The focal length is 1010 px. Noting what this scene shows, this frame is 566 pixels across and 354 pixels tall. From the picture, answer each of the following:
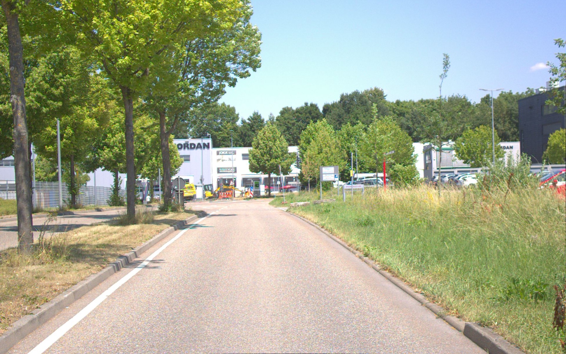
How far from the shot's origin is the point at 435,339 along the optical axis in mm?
8930

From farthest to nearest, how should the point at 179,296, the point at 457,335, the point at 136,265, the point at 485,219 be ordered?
the point at 485,219
the point at 136,265
the point at 179,296
the point at 457,335

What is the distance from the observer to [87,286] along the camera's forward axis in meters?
12.7

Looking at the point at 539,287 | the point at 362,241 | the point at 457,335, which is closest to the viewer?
the point at 457,335

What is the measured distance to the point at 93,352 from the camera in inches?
335

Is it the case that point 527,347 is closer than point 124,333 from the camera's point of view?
Yes

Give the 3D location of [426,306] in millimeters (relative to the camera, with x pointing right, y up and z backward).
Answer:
(1610, -1469, -11202)

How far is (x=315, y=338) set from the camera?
8.99m

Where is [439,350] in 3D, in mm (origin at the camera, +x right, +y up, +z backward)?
(1324, -1464, -8431)

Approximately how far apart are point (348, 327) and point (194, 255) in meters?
9.28

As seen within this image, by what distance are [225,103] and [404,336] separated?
3182cm

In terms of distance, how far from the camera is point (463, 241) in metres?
15.8

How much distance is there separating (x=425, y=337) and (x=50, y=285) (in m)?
5.44

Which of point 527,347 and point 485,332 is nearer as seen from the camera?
point 527,347

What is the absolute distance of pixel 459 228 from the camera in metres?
18.7

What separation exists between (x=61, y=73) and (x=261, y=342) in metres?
35.3

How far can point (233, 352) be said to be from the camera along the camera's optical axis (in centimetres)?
864

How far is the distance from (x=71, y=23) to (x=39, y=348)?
739 inches

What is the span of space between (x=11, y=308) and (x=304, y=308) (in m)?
3.13

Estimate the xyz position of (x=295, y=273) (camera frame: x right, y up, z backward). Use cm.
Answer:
(22, -150, -1523)

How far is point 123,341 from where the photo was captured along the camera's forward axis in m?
9.12

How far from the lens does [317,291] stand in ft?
41.9
